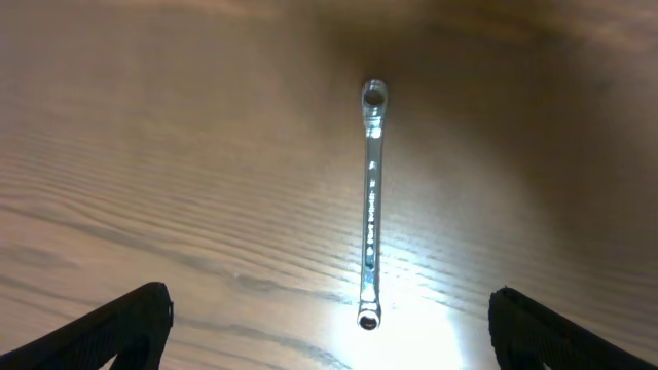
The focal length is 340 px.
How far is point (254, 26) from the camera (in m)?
0.235
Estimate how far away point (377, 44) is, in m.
0.219
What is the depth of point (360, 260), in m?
0.234
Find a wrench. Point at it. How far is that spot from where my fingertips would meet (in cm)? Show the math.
Where the fingertips would meet: at (327, 303), depth ≈ 9.5 cm
Wrench: at (375, 91), depth ≈ 21.8 cm
Forward = object depth − fingertip depth = 21.8 − 9.5 = 12.3 cm
Right of the fingertips ≈ 3.0 cm
Down from the fingertips ≈ -9.5 cm
Distance = √(forward² + right² + down²) = √(12.3² + 3.0² + (-9.5)²) = 15.8 cm
